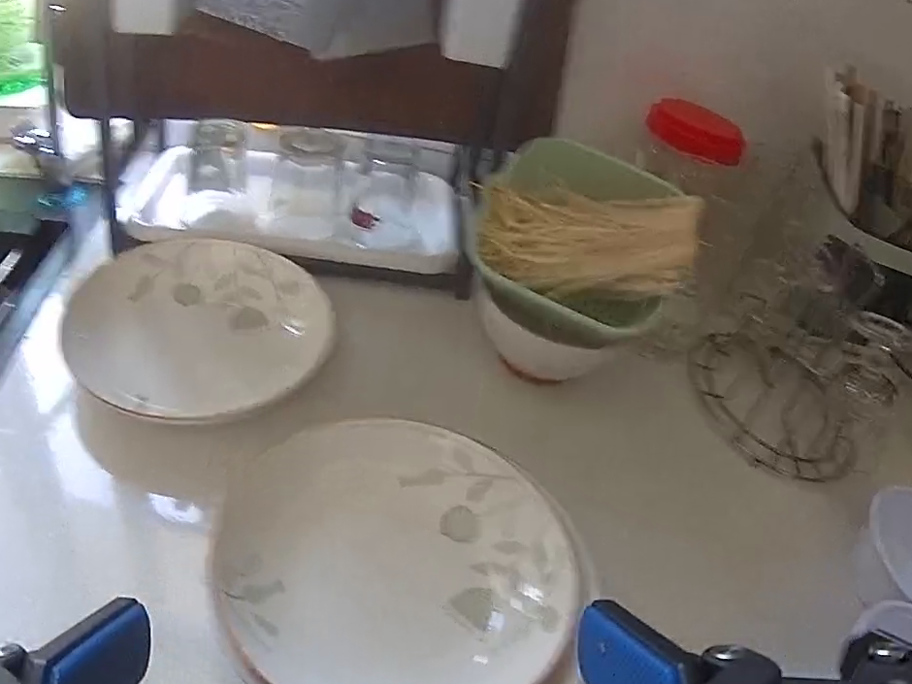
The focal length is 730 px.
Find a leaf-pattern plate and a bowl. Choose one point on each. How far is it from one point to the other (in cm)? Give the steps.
Leaf-pattern plate: pixel (396, 576), depth ≈ 39.1 cm
Bowl: pixel (537, 357), depth ≈ 47.0 cm
Difference across the image ≈ 16.0 cm
Depth difference = 47.0 − 39.1 = 7.9 cm
Total distance = √(difference across the image² + depth difference²) = √(16.0² + 7.9²) = 17.8 cm
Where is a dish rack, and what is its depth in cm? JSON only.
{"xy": [212, 69], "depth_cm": 51.4}
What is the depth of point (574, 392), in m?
0.52
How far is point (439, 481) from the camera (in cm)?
41.7
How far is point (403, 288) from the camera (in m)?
0.57
